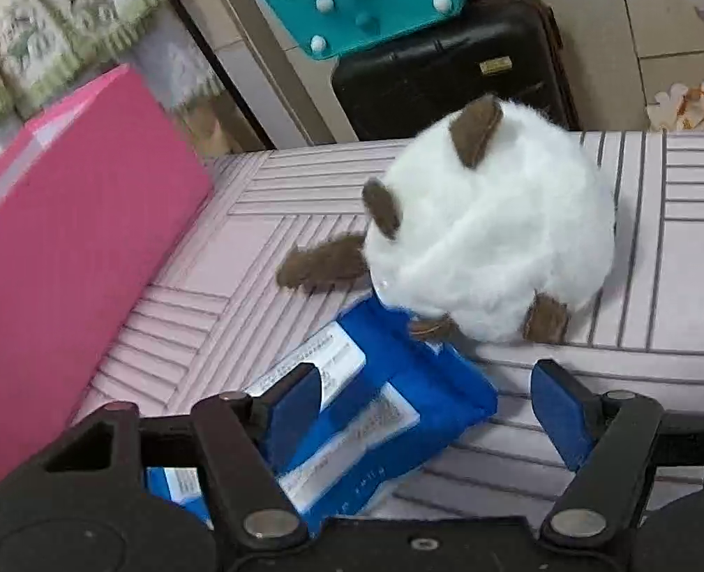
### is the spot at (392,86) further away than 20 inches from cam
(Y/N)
Y

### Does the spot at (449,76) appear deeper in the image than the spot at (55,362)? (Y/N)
Y

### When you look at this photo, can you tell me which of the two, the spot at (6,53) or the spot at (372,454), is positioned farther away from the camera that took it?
The spot at (6,53)

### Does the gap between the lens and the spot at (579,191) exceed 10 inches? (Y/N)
N

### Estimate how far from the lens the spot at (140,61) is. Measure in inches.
46.3 inches

